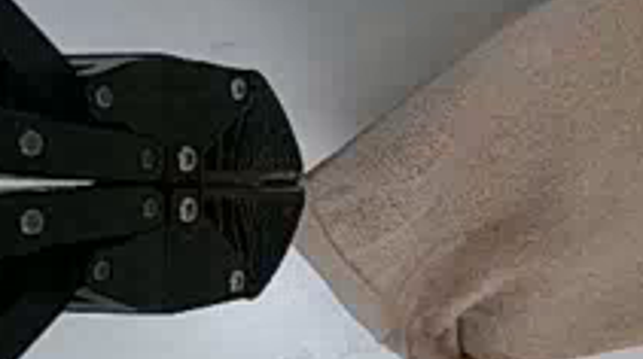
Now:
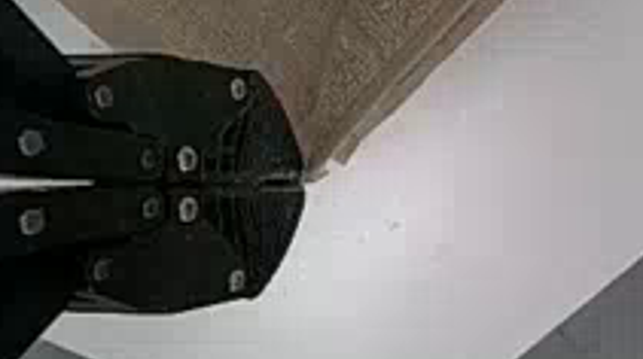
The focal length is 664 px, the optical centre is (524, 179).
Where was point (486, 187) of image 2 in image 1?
out of view
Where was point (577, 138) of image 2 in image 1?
out of view
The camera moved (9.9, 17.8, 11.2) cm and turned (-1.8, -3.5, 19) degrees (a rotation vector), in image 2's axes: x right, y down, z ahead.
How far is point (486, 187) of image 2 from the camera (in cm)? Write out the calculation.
Same point in image 1: out of view, so can't triangulate
Depth ≈ 37.8 cm
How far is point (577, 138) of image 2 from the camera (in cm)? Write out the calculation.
Same point in image 1: out of view, so can't triangulate
Depth ≈ 38.5 cm
